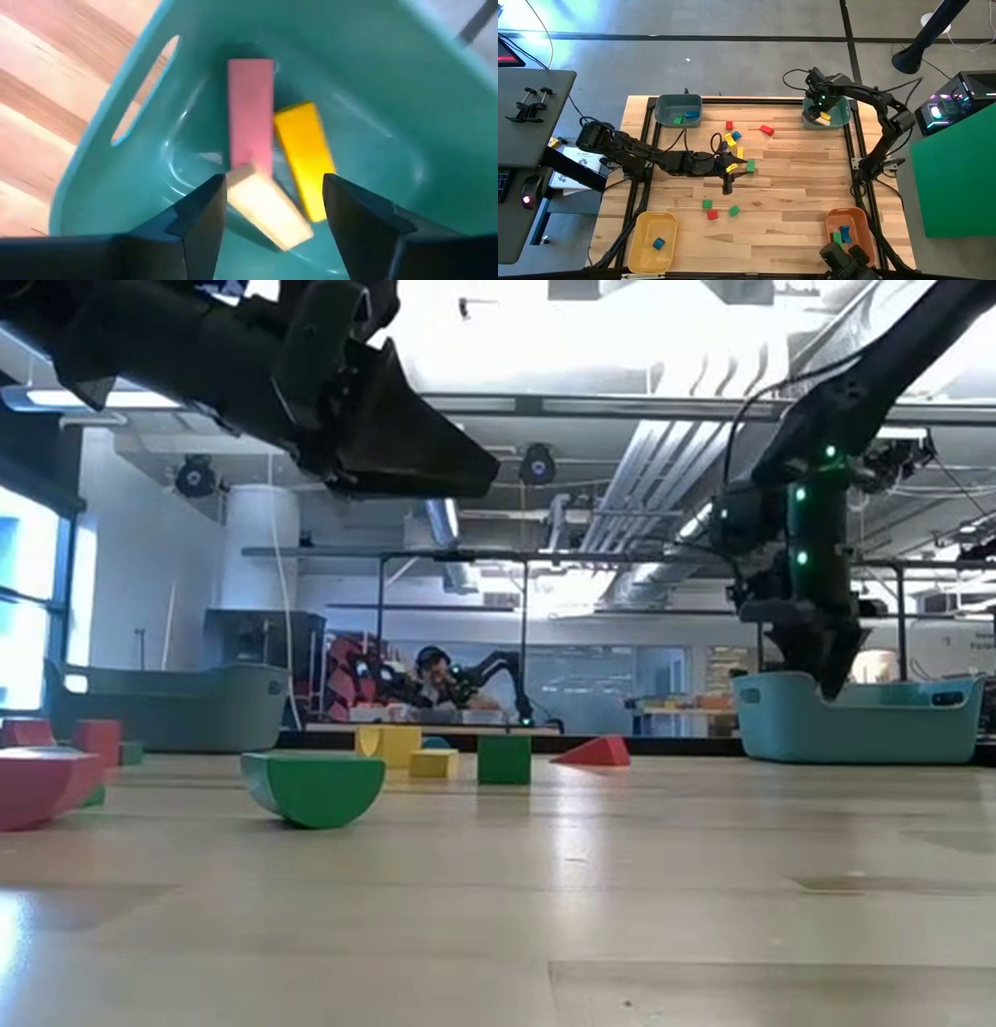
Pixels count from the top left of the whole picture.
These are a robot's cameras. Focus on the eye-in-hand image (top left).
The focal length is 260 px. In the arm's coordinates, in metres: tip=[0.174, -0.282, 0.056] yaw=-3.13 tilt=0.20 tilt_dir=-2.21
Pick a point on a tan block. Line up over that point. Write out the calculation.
Tan block: at (267, 206)
Going straight down, the gripper lands at: (267, 164)
Error right in the picture ≈ 0.000 m
Error up in the picture ≈ -0.023 m
Picture right, in the arm's axes = (cos(yaw), sin(yaw)) = (cos(-3.13), sin(-3.13)) = (-1.000, -0.012)
Picture up, in the arm's axes = (-sin(yaw), cos(yaw)) = (0.012, -1.000)
Move = error right × picture right + error up × picture up = 0.000 × (-1.000, -0.012) + (-0.023) × (0.012, -1.000) = (0.000, 0.023) m
Goal = tip + move = (0.174, -0.282) + (0.000, 0.023) = (0.174, -0.259) m
Length of the move = √(0.000² + 0.023²) = 0.023 m
Lined up before the move (within 0.02 m)? 0.023 ≥ 0.02, so no
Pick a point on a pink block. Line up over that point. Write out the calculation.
Pink block: at (251, 106)
Going straight down, the gripper lands at: (267, 164)
Error right in the picture ≈ -0.009 m
Error up in the picture ≈ 0.031 m
Picture right, in the arm's axes = (cos(yaw), sin(yaw)) = (cos(-3.13), sin(-3.13)) = (-1.000, -0.012)
Picture up, in the arm's axes = (-sin(yaw), cos(yaw)) = (0.012, -1.000)
Move = error right × picture right + error up × picture up = -0.009 × (-1.000, -0.012) + 0.031 × (0.012, -1.000) = (0.009, -0.031) m
Goal = tip + move = (0.174, -0.282) + (0.009, -0.031) = (0.183, -0.313) m
Length of the move = √(0.009² + (-0.031)²) = 0.032 m
Lined up before the move (within 0.02 m)? 0.032 ≥ 0.02, so no
